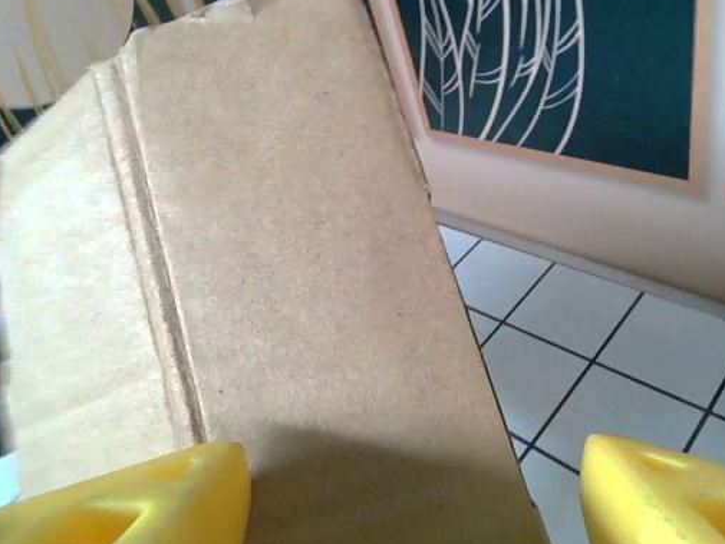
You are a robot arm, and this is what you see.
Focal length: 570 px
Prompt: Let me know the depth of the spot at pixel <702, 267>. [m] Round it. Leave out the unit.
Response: 0.51

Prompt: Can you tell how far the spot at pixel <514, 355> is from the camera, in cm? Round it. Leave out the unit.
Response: 53

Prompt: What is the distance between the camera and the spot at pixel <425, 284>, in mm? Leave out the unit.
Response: 98

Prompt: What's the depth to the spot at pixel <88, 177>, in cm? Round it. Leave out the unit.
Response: 12

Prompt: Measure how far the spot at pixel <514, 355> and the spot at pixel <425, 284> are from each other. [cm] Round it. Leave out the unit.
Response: 46

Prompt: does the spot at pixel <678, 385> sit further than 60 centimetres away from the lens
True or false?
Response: false

